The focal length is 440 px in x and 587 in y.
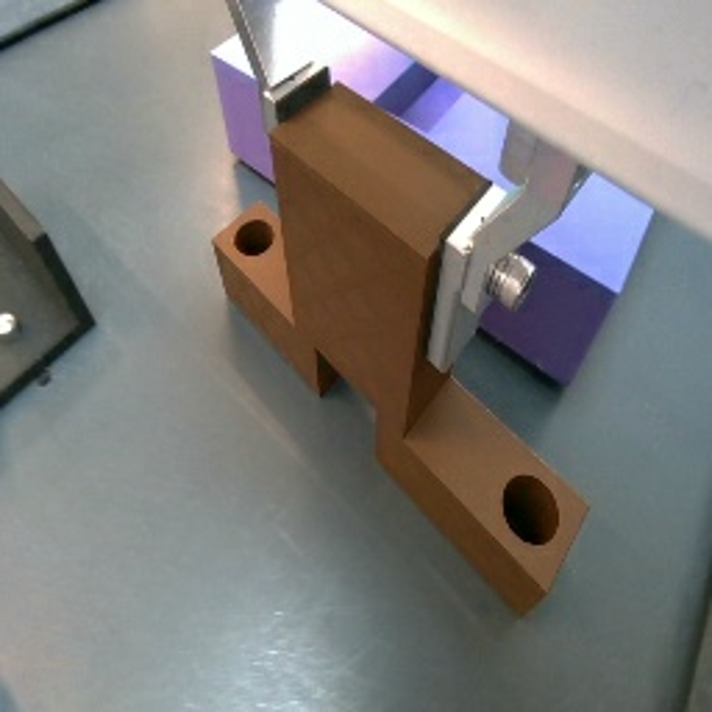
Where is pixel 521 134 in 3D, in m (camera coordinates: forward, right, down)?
(0.092, 0.037, -0.036)

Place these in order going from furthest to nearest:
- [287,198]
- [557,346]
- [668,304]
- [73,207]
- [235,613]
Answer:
[73,207], [668,304], [557,346], [235,613], [287,198]

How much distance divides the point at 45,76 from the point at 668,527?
46.1 cm

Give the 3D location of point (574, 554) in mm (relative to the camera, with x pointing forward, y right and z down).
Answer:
(172, 90, 60)

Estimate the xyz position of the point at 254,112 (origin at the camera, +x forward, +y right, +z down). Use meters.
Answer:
(0.248, -0.054, -0.105)

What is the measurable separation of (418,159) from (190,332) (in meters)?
0.147

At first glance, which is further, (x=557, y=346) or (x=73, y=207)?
(x=73, y=207)

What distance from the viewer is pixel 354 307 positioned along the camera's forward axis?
0.143 metres

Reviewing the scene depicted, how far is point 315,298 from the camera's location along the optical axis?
16.1 centimetres

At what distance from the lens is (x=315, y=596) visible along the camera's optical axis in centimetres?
16.6

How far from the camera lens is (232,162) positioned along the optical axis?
0.288m

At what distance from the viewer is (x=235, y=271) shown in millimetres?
212

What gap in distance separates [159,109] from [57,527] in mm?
236

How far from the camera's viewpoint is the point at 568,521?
151 millimetres

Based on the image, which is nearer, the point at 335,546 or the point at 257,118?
the point at 335,546

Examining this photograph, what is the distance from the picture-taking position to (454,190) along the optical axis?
11.7 cm

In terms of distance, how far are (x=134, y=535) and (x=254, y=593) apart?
0.178ft

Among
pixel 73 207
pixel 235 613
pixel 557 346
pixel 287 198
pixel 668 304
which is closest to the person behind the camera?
pixel 287 198

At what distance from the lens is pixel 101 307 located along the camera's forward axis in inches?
9.12

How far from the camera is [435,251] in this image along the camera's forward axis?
0.108 meters

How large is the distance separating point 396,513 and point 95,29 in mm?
407

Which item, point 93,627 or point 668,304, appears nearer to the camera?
point 93,627

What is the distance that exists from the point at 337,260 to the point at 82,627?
0.461 feet
